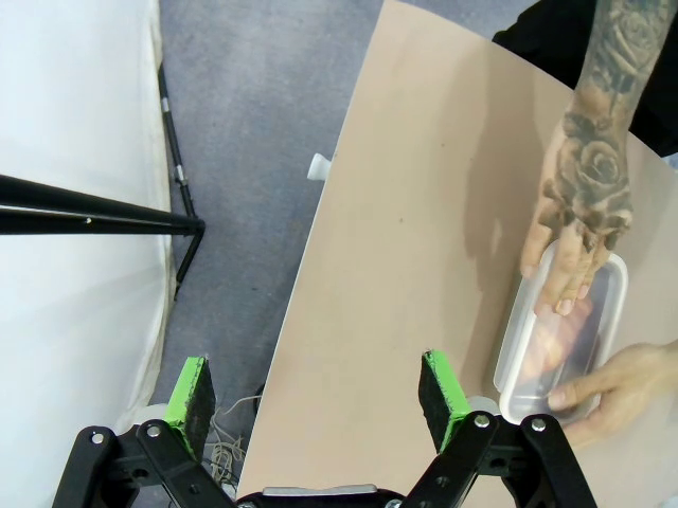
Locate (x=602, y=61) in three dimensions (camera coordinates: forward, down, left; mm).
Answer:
(221, -154, -205)

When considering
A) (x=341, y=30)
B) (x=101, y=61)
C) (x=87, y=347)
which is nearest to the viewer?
(x=87, y=347)

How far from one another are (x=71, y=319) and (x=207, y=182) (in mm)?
649

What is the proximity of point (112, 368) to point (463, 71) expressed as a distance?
0.922 m

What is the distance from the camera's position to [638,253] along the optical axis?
399 mm

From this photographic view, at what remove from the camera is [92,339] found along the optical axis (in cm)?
69.6

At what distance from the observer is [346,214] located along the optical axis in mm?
340

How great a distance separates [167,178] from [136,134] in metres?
0.190

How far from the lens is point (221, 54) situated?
1.111 metres

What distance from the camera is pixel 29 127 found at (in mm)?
486

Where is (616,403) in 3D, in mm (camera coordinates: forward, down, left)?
(261, 128, -245)

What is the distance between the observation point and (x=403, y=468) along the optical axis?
1.217 ft

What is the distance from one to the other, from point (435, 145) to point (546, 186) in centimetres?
11.4

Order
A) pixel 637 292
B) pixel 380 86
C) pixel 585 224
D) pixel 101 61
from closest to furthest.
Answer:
pixel 585 224
pixel 380 86
pixel 637 292
pixel 101 61

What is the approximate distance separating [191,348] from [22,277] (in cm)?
76.3

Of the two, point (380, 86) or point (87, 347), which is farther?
point (87, 347)

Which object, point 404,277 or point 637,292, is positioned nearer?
point 404,277

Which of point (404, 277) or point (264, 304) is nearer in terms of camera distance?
point (404, 277)

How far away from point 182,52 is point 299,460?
1.267 m

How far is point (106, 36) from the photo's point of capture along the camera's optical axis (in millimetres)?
745

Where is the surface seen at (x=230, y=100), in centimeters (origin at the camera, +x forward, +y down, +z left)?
(113.1, -51.4, 35.0)

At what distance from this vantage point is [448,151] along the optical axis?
349 mm

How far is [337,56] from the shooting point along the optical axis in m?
1.153
